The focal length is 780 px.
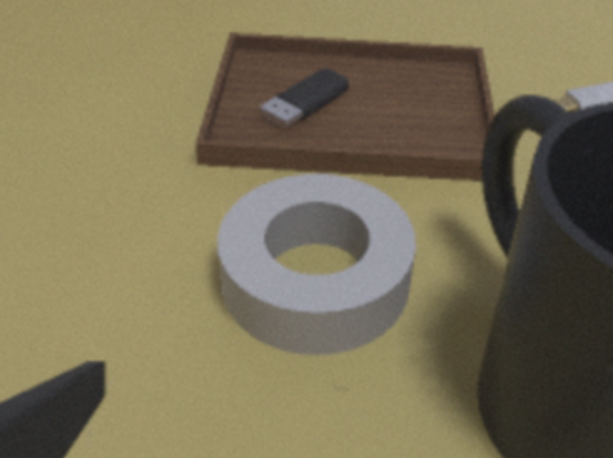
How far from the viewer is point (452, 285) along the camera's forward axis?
0.25 m

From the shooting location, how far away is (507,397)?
0.19 metres

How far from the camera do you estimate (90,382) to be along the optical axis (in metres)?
0.13

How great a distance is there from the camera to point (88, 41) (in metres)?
0.35

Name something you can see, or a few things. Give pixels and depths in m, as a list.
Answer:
- mug (606, 312): 0.148 m
- tray (367, 115): 0.309 m
- plug (305, 98): 0.303 m
